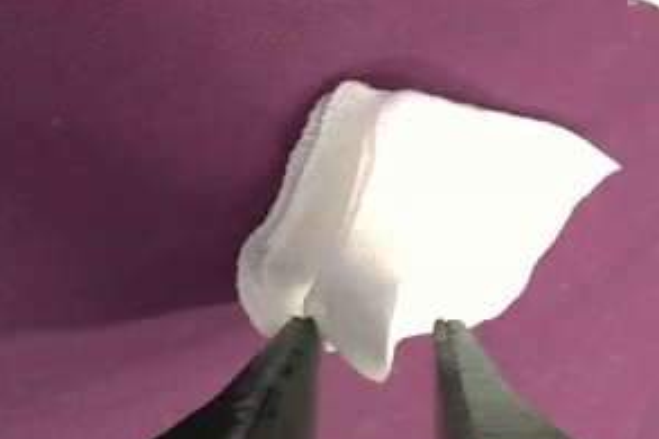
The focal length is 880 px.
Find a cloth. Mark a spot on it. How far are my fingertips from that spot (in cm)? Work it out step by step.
Where the fingertips would meet: pixel (377, 328), depth ~ 14.8 cm
Cloth: pixel (419, 208), depth ~ 14.6 cm
Ahead = object depth - fingertip depth = 14.6 - 14.8 = -0.2 cm
Right of the fingertips ~ 0.7 cm
Down from the fingertips ~ -2.0 cm
Straight-line distance = sqrt(ahead**2 + right**2 + down**2) = sqrt((-0.2)**2 + 0.7**2 + (-2.0)**2) = 2.1 cm
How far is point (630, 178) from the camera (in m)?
0.198
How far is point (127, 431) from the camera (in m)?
0.161
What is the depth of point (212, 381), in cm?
16.5
